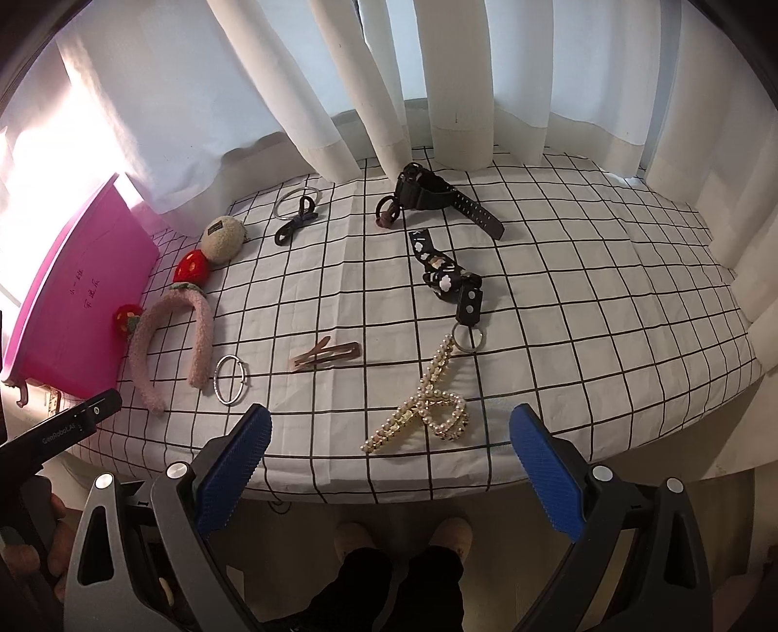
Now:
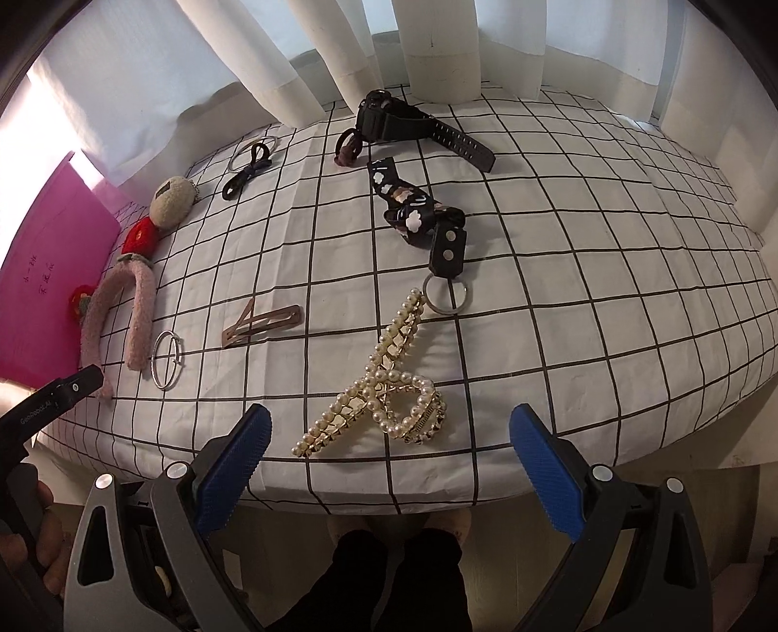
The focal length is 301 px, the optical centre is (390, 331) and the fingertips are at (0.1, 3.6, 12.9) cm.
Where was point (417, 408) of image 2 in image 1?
[451, 416]
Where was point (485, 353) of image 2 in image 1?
[495, 379]
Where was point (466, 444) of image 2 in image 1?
[483, 441]
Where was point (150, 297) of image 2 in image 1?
[209, 324]
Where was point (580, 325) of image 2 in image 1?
[563, 359]
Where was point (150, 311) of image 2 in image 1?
[210, 337]
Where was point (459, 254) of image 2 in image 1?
[477, 308]
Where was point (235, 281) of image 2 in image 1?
[298, 319]
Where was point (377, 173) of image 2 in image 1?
[417, 243]
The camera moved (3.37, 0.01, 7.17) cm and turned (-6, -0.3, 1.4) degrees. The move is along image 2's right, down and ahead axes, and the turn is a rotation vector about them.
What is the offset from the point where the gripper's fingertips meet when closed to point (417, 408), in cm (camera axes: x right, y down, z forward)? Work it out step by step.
Match in image 1: (451, 416)
Lens distortion: too large to triangulate
Estimated depth: about 12.2 cm
Right of the camera = (x - centre x) * depth / focal length = (417 - 390) * 12.2 / 301 = 1.1 cm
Down from the camera = (y - centre y) * depth / focal length = (408 - 331) * 12.2 / 301 = 3.1 cm
Offset = (right, down, depth) - fingertips = (1.1, 3.1, 12.2) - (0.1, 3.6, 12.9) = (1.0, -0.5, -0.7) cm
Would the fingertips close on that exact spot? yes
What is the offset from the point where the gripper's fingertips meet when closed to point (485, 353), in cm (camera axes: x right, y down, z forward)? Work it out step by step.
Match in image 1: (495, 379)
Lens distortion: too large to triangulate
Estimated depth: about 16.7 cm
Right of the camera: about 5.5 cm
Down from the camera: about 1.3 cm
Offset = (right, down, depth) - fingertips = (5.5, 1.3, 16.7) - (0.1, 3.6, 12.9) = (5.4, -2.3, 3.8) cm
Would the fingertips close on that exact spot? no
